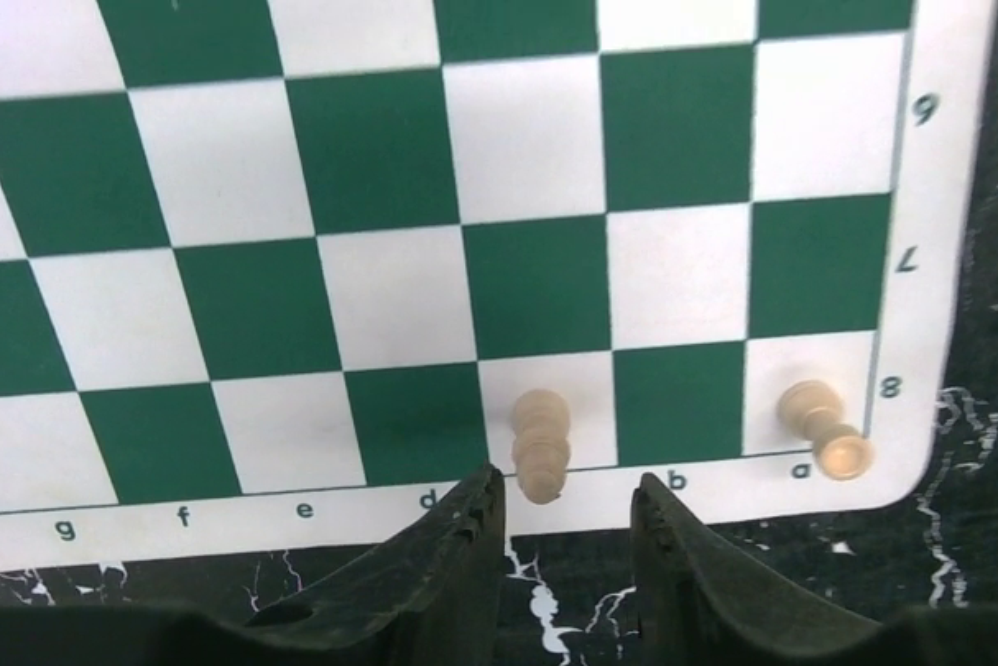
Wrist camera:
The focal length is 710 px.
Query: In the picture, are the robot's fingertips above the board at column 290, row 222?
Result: No
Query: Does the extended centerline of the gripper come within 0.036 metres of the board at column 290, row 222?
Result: No
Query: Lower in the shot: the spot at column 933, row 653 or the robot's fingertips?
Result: The spot at column 933, row 653
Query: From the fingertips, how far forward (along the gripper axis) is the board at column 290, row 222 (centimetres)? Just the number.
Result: 6.7
